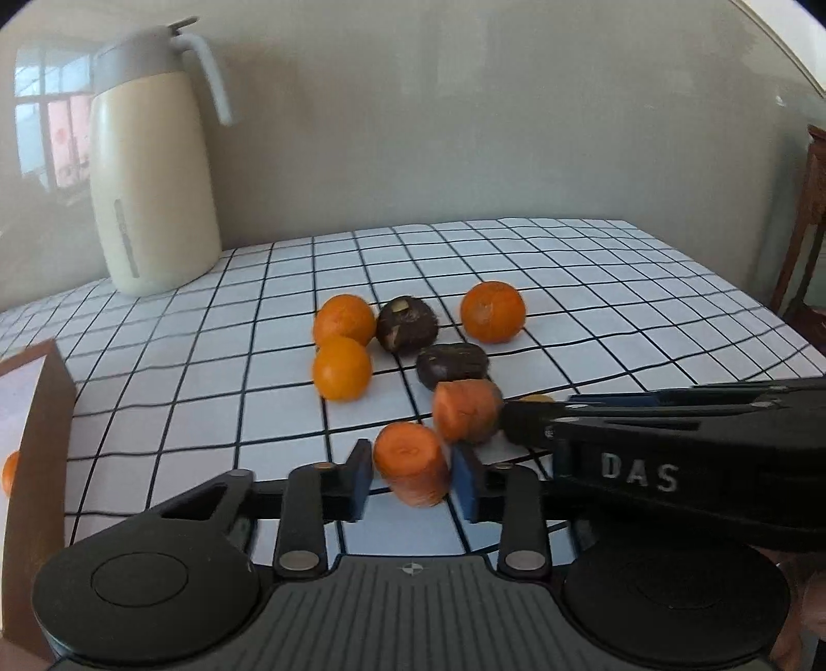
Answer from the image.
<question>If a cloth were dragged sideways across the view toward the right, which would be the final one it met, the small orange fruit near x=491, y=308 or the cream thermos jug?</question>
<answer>The small orange fruit.</answer>
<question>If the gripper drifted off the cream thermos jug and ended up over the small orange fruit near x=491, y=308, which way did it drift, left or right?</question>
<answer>Right.</answer>
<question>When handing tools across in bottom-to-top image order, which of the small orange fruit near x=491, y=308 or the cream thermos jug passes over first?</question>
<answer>The small orange fruit.</answer>
